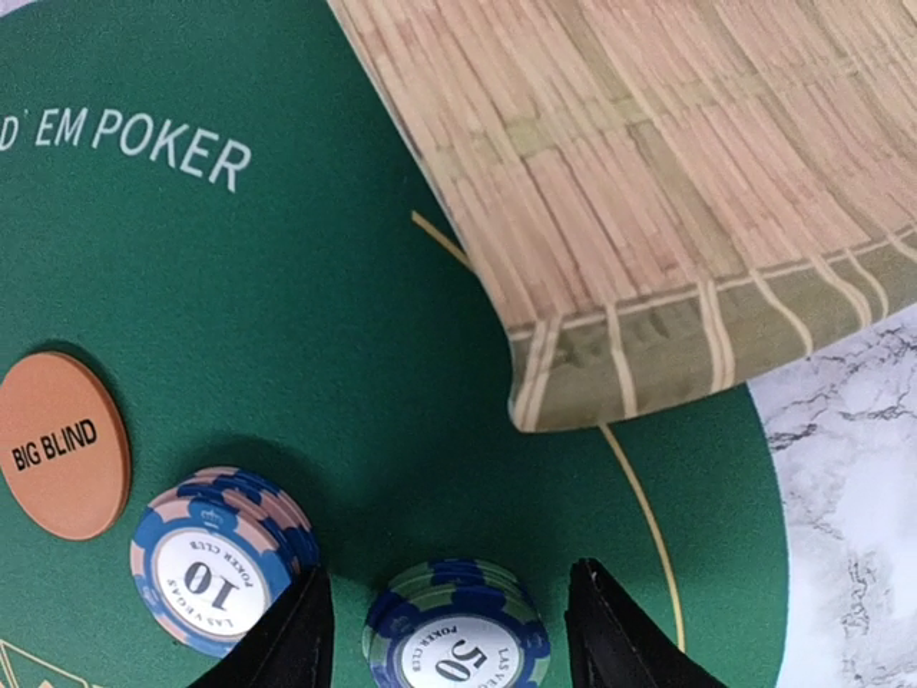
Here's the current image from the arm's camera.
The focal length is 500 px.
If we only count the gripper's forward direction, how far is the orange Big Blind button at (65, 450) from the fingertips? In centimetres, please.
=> 1.3 centimetres.
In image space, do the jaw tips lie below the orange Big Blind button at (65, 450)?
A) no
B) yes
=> B
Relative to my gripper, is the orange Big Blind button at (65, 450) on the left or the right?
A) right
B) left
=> B
